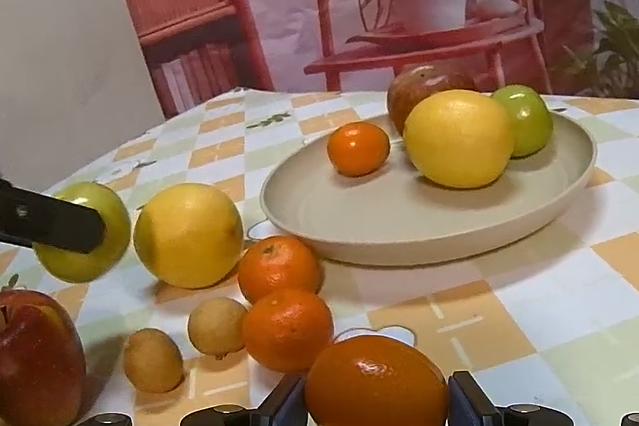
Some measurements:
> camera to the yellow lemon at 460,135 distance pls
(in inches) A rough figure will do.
Estimated at 11 inches.
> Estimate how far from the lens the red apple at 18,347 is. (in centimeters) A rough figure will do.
Estimated at 18 centimeters.
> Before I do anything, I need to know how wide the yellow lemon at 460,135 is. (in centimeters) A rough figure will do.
Something like 6 centimeters.
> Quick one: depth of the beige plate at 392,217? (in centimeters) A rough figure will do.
About 31 centimeters from the camera.
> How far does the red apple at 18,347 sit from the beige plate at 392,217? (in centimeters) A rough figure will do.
They're about 21 centimeters apart.
